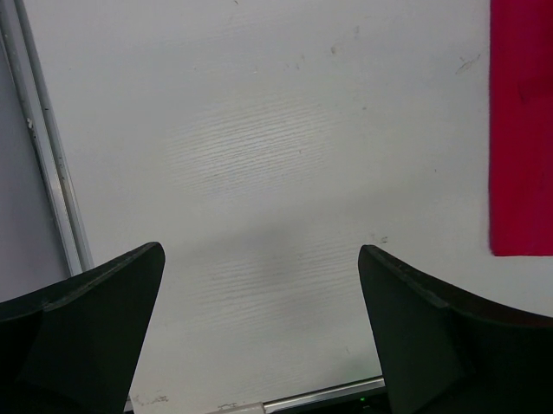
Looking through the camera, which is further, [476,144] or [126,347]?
[476,144]

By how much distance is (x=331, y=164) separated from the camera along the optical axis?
33.1cm

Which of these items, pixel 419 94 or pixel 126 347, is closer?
pixel 126 347

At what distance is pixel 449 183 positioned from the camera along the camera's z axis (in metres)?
0.33

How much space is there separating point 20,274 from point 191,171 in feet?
0.61

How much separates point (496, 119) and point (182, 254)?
334mm

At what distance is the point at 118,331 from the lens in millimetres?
106

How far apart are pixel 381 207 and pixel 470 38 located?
18.3 cm

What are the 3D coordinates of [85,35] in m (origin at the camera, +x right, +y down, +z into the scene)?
(-0.182, -0.163, 0.319)

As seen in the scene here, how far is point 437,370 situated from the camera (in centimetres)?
8.1

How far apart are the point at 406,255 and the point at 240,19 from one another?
279 mm

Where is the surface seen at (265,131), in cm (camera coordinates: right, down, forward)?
(-1.0, -7.3, 32.8)

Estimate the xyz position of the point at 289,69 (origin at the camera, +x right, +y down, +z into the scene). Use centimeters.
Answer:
(1.3, -13.1, 32.5)

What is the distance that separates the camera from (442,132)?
0.33 m

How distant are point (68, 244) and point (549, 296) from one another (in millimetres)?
490

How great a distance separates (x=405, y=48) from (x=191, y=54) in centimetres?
20.4

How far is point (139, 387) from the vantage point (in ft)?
1.11

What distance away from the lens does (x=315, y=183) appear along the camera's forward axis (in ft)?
1.09

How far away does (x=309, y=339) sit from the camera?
1.113 feet

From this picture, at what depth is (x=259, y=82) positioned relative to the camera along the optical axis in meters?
0.33

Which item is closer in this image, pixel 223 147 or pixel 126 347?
pixel 126 347
